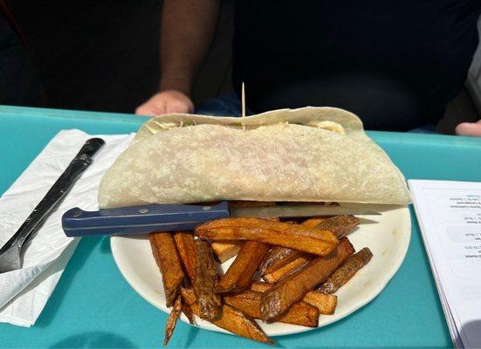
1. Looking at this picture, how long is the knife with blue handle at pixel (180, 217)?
close to 22.8 cm
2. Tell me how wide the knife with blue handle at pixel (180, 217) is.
Approximately 1.9 cm.
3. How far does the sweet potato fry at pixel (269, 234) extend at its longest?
About 9.7 cm, I think.
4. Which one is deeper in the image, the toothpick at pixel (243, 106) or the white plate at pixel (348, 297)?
The toothpick is the more distant one.
